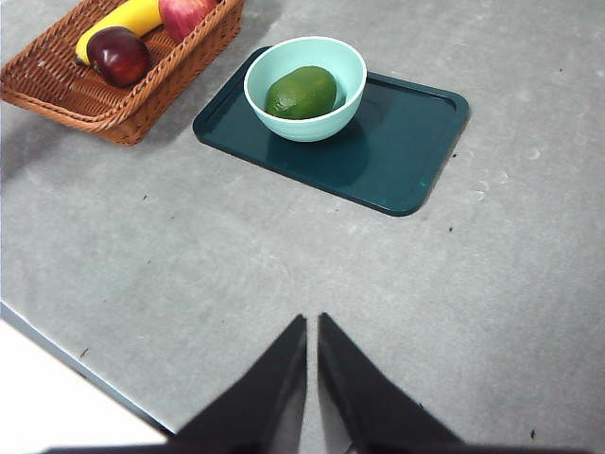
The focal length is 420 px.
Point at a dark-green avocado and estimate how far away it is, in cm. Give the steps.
Position in the image: (302, 92)
Edge pixels: (267, 93), (336, 93)
Size in pixels = 336 - 267 = 69 px
Actual size ~ 6.8 cm
Depth = focal length * actual size / size in pixels = 420 * 6.8 / 69 = 41.4 cm
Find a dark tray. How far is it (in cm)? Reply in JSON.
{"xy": [397, 143], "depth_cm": 43.0}
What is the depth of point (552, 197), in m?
0.380
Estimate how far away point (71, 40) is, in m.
0.526
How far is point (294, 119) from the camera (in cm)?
41.4
